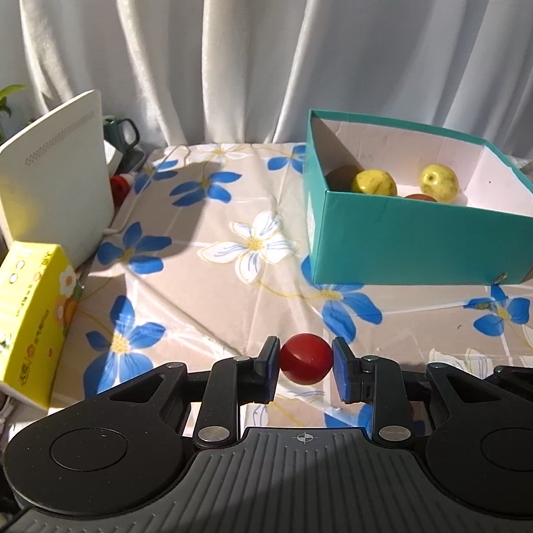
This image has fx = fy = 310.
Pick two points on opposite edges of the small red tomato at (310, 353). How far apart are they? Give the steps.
True span ≈ 2.4 cm
Edge pixels: (287, 377), (324, 340)
Span in pixels = √((324 - 287)² + (377 - 340)²) = 52 px
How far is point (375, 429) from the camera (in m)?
0.06
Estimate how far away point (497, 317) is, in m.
0.30
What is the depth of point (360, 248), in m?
0.27
